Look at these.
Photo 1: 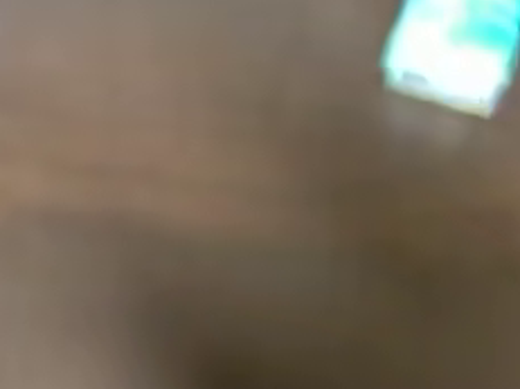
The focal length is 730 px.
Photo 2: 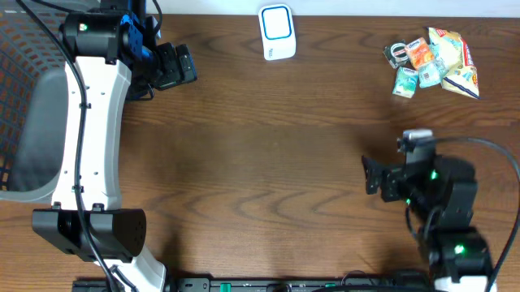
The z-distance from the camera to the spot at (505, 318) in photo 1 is 32.7 centimeters.
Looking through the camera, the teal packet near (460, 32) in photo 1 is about 37.3 centimeters away.
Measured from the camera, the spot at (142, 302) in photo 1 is 30.5 centimeters away.
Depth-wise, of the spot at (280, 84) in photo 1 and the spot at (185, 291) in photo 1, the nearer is the spot at (185, 291) in photo 1.
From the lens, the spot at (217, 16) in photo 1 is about 39.7 centimeters away.
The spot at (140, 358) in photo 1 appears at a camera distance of 29.1 centimeters.
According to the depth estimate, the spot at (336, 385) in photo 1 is 29.9 centimeters from the camera.
